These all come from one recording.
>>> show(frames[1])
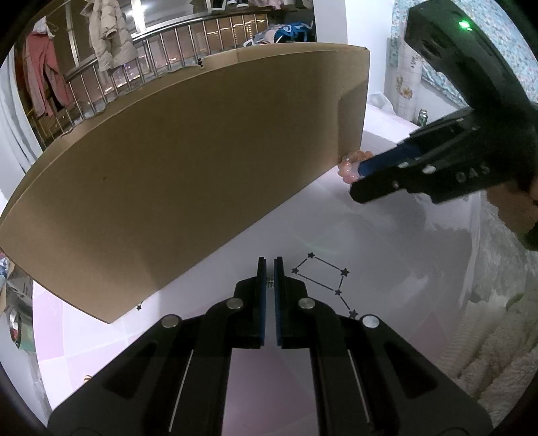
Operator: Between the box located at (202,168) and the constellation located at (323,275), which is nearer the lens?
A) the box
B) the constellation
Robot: A) the box
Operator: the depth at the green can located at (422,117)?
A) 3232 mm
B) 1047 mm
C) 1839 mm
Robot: B) 1047 mm
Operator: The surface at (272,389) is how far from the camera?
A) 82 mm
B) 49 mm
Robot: A) 82 mm
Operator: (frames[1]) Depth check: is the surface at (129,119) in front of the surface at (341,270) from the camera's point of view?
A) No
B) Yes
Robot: B) Yes
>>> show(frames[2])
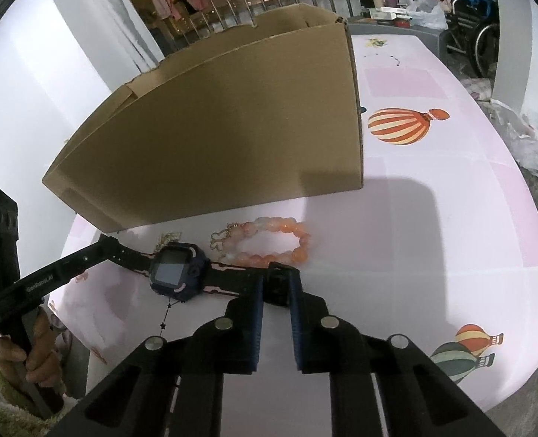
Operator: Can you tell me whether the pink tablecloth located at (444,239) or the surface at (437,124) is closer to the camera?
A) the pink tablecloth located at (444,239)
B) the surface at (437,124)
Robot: A) the pink tablecloth located at (444,239)
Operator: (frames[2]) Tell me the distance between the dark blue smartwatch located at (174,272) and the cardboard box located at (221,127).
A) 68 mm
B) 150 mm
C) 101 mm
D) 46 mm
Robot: C) 101 mm
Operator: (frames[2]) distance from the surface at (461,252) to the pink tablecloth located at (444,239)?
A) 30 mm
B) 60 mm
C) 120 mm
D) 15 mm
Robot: D) 15 mm
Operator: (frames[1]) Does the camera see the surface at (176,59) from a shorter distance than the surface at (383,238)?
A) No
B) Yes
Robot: A) No
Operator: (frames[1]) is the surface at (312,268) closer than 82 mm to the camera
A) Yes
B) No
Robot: B) No
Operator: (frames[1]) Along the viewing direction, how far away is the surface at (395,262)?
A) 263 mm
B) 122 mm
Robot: B) 122 mm
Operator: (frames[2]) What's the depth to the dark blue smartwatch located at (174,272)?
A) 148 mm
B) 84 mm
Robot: A) 148 mm
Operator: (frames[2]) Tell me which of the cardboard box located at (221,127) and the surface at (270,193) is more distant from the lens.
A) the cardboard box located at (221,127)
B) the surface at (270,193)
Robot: B) the surface at (270,193)
